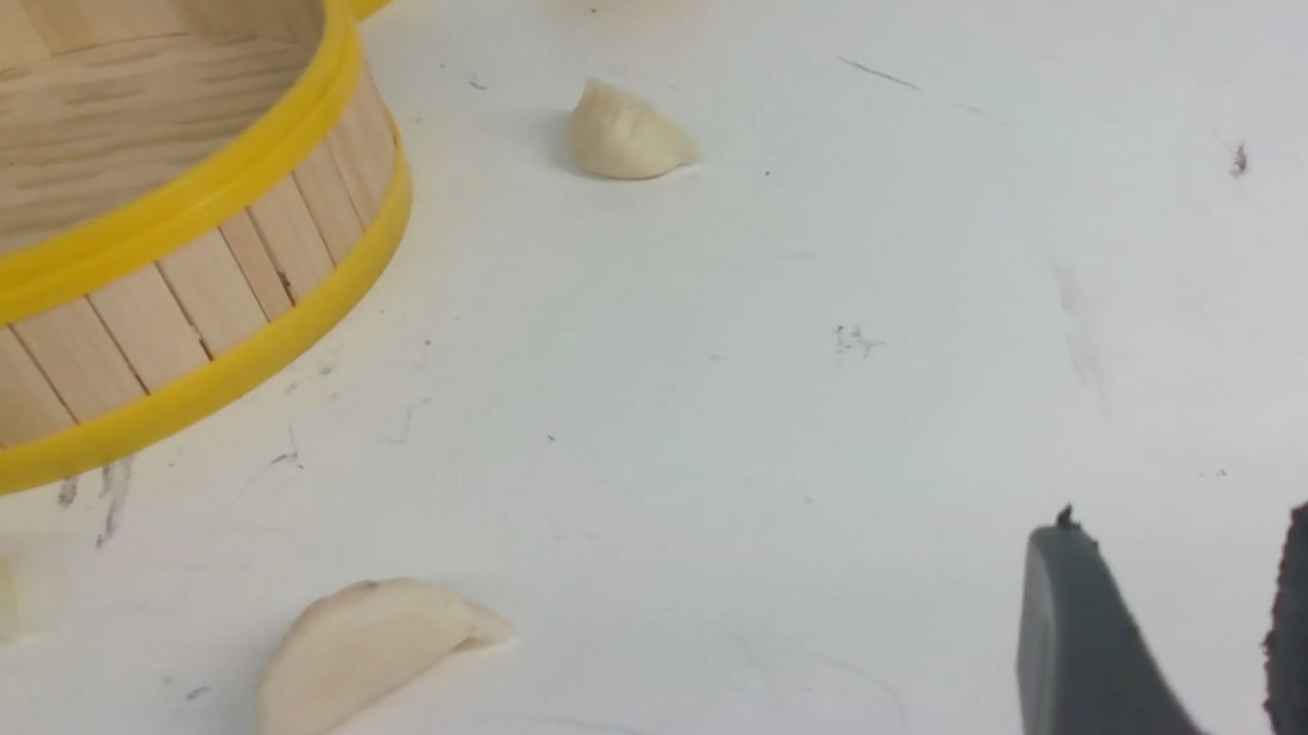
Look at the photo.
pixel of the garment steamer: garment steamer not found
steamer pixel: (209,288)
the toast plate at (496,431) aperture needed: not visible
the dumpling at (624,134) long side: 0.047 m
